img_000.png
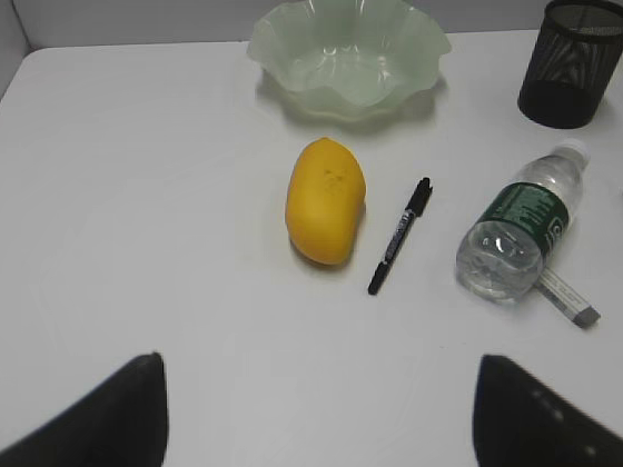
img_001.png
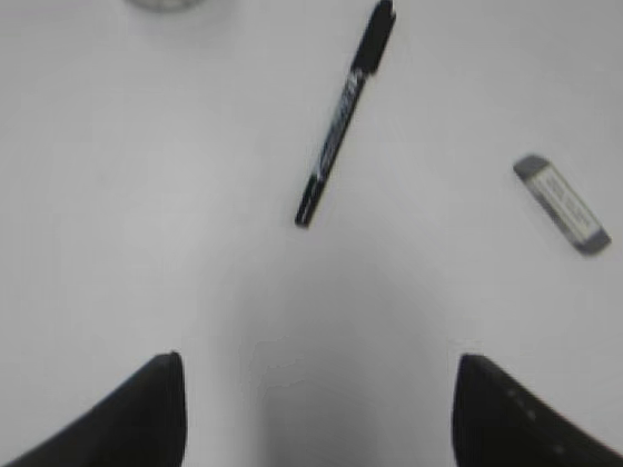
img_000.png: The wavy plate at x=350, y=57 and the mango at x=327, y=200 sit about 300 mm from each other.
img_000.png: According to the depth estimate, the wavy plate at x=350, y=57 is 658 mm from the camera.
